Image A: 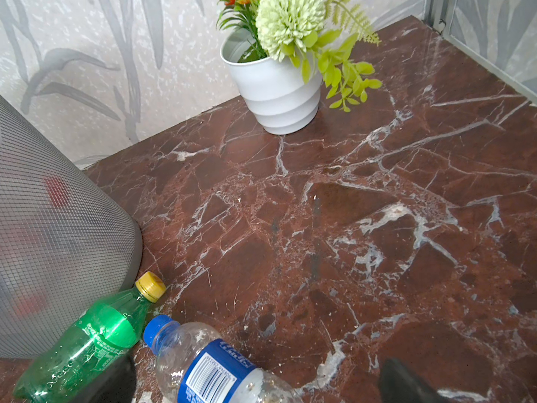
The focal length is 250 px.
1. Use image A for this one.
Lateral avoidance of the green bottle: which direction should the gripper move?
right
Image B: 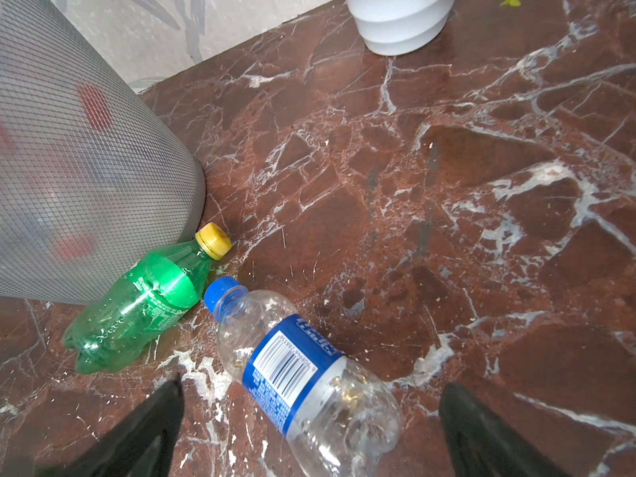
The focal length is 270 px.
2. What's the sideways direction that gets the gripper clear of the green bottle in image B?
right
